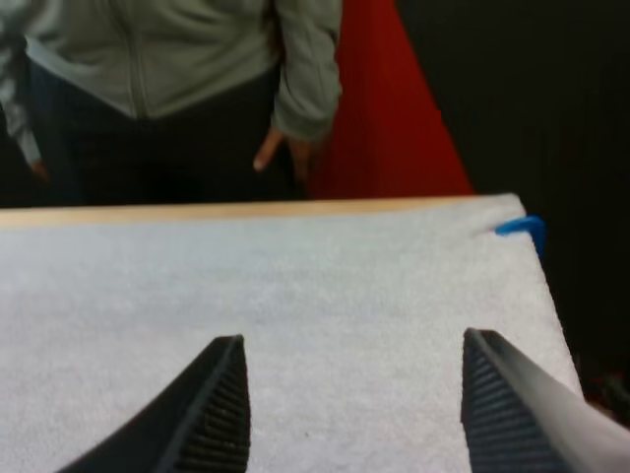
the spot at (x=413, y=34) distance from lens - 89.5 cm
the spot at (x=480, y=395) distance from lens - 11.8 cm
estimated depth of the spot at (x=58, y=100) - 87.5 cm
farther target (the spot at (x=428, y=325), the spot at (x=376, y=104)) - the spot at (x=376, y=104)
